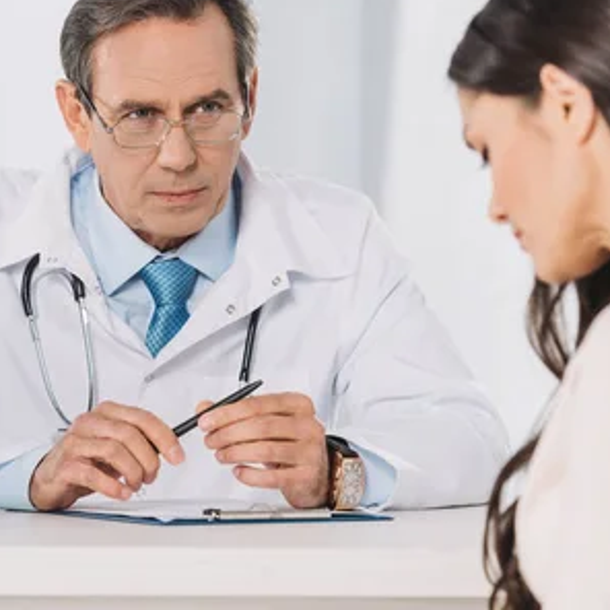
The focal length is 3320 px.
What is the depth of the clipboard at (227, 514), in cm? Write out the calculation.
Endpoints: (63, 512), (388, 514)
True span ~ 26.8 cm
Apparent span = sqrt((388 - 63)**2 + (514 - 512)**2) = 325 px
Distance from the camera = focal length * true span / apparent span = 3320 * 26.8 / 325 = 273.8 cm
